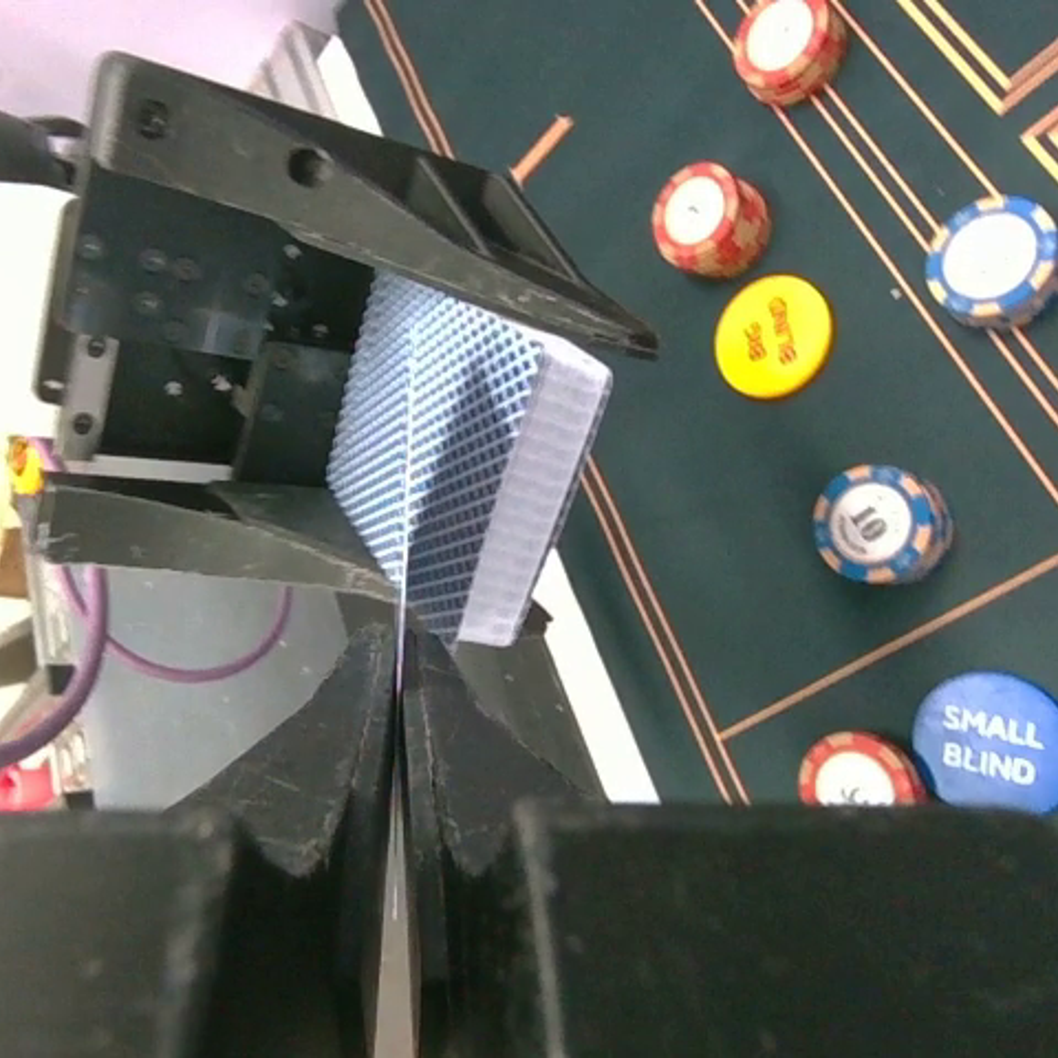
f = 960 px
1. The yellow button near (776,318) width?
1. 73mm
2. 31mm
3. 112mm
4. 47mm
4
